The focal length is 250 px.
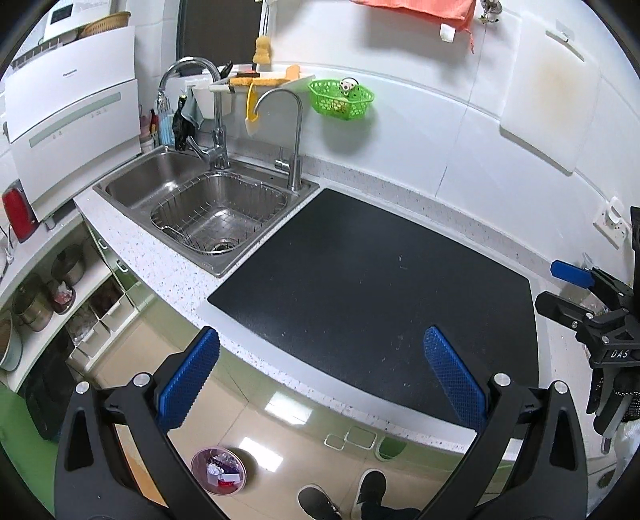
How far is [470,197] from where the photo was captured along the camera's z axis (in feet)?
1.778

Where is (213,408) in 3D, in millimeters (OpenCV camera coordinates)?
(-479, 679, 894)

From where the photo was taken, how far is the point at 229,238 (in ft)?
2.312

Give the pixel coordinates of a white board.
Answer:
(556,95)

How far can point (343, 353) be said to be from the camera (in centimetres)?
34.3

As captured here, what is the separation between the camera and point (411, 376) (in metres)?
0.322

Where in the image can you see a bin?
[218, 471]

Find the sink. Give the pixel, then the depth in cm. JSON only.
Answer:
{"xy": [208, 208], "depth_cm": 72.5}

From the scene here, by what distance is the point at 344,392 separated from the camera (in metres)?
0.301

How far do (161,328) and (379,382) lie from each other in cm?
127.3

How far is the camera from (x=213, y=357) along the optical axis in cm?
9.9

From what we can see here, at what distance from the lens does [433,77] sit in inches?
15.90

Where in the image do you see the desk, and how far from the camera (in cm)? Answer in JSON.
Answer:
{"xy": [159, 260], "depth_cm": 41.8}

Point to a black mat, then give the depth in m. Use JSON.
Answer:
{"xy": [360, 272], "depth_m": 0.461}

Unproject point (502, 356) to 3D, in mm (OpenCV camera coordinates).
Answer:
(352, 187, 347)

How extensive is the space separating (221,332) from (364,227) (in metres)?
0.384

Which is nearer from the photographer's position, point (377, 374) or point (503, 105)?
point (377, 374)

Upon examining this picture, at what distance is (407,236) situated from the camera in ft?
1.839

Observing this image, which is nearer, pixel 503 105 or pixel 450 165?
pixel 503 105

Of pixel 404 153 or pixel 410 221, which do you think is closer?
pixel 404 153

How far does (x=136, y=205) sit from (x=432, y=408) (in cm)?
110.1

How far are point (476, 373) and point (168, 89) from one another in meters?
1.265
